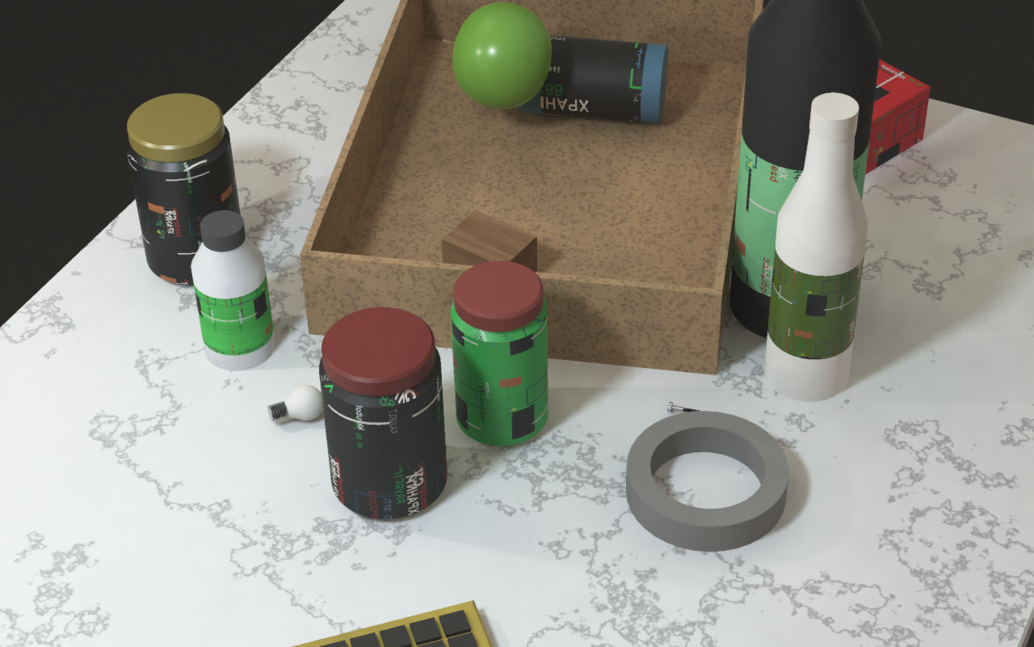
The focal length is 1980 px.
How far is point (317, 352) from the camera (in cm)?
144.0
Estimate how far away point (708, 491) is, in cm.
132.9
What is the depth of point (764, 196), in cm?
136.6
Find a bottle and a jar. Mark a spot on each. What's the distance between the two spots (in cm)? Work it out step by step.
Bottle: at (818, 262), depth ≈ 131.0 cm
Jar: at (178, 177), depth ≈ 142.5 cm
Gap in the image plane ≈ 44.8 cm
Depth gap = 142.5 - 131.0 = 11.5 cm
Total distance = √(gap in the image plane² + depth gap²) = √(44.8² + 11.5²) = 46.3 cm
